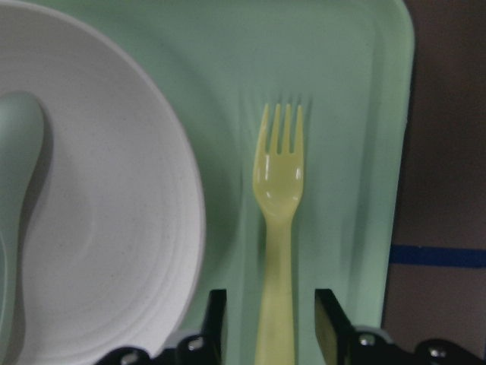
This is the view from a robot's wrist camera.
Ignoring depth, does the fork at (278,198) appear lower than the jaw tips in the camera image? no
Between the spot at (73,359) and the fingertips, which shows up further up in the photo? the fingertips
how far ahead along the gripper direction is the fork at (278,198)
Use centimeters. 2.3 cm
